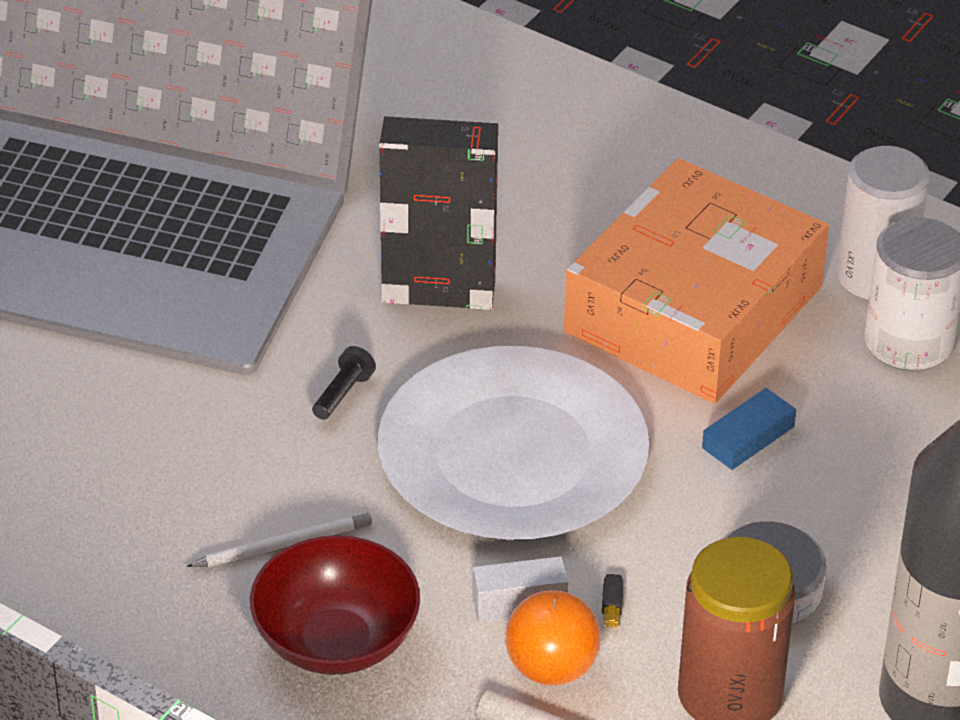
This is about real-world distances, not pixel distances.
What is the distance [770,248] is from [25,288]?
0.622m

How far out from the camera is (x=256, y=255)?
8.653ft

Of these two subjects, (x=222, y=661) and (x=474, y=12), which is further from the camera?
(x=474, y=12)

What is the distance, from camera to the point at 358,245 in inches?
105.01

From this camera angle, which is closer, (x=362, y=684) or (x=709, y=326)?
(x=362, y=684)

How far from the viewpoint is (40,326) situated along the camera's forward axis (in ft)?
8.477

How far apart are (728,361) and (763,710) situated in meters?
0.353

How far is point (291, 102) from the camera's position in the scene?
2.687m

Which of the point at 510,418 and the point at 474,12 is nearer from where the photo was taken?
the point at 510,418

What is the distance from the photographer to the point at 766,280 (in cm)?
253.4

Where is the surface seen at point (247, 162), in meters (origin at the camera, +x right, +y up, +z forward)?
(-0.203, 0.172, 2.714)

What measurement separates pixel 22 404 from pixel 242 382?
17.9 centimetres

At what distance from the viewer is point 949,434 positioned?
6.980 ft

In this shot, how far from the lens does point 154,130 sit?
272.8 cm

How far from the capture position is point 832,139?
13.551 feet

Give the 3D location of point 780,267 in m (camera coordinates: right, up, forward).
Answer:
(0.246, 0.076, 2.546)

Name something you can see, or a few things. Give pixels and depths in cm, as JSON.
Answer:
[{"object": "box", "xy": [695, 279], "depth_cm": 253.4}, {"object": "block", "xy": [514, 585], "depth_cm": 234.1}]

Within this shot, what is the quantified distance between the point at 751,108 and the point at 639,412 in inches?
68.18
